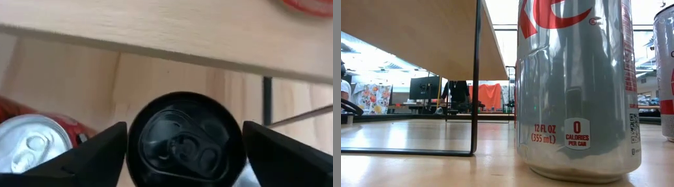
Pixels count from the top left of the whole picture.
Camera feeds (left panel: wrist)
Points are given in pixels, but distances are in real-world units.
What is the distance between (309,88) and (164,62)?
197 mm

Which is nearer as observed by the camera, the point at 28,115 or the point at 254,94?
the point at 28,115

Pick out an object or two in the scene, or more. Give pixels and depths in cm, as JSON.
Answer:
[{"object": "red can", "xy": [23, 146], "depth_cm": 12.3}, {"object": "black-topped can", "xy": [185, 149], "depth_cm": 9.5}]

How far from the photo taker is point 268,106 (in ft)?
0.874

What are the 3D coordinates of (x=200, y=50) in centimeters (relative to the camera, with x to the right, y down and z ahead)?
(2.0, -2.6, 12.6)

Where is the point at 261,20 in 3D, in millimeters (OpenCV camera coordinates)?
(61, -48, 135)

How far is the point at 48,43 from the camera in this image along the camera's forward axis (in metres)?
0.274

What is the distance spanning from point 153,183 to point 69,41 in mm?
97

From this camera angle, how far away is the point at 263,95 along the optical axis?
270mm

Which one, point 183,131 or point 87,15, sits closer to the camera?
point 183,131

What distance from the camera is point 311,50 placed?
131mm

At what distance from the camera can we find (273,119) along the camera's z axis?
0.859 feet

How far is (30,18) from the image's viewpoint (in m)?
0.125

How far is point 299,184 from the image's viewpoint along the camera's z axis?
0.219 ft

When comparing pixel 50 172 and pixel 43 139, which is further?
pixel 43 139

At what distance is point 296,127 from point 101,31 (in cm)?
25.6

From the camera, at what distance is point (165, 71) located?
0.894 feet
